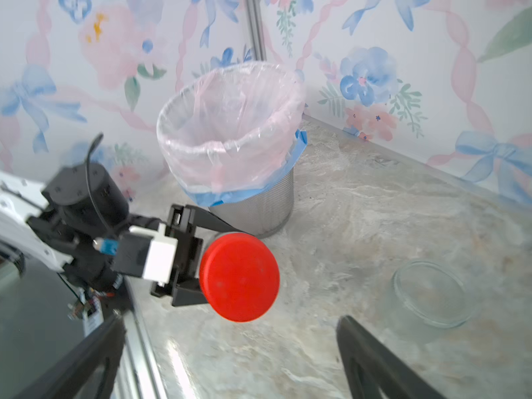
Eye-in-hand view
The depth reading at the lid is seventeen centimetres.
